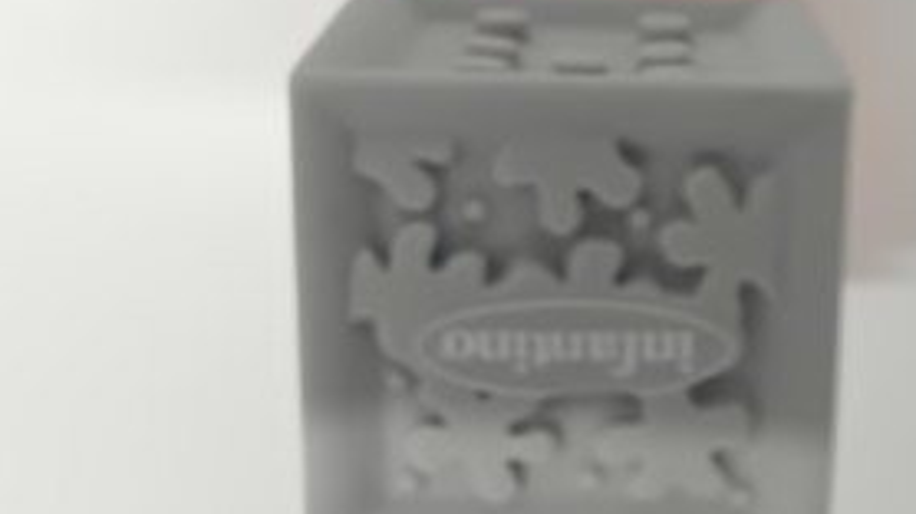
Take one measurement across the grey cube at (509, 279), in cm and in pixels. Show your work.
Physical size ≈ 5.4 cm
Opposite edges: (302, 274), (839, 289)
Size in the image = √((839 − 302)² + (289 − 274)²) = 537 px
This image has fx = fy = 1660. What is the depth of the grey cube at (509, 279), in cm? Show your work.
Distance from the camera = focal length × physical size / size in the image = 1660 × 5.4 / 537 = 16.7 cm
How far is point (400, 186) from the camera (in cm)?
16.4
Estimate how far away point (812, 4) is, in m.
0.265
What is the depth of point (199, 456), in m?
0.290
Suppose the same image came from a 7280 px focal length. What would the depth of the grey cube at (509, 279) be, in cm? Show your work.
Distance from the camera = focal length × physical size / size in the image = 7280 × 5.4 / 537 = 73.2 cm
